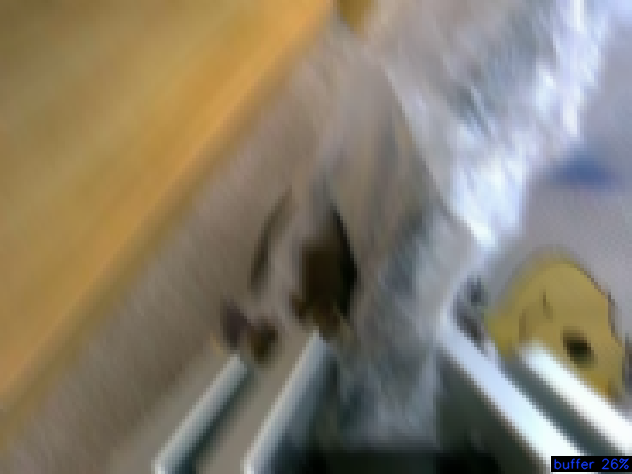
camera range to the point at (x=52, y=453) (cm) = 29.7
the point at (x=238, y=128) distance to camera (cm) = 38.1
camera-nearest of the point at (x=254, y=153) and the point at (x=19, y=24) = point at (x=19, y=24)
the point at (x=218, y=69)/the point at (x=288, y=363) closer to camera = point at (x=288, y=363)
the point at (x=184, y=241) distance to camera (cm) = 38.5
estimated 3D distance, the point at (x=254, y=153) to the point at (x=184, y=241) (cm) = 13.3
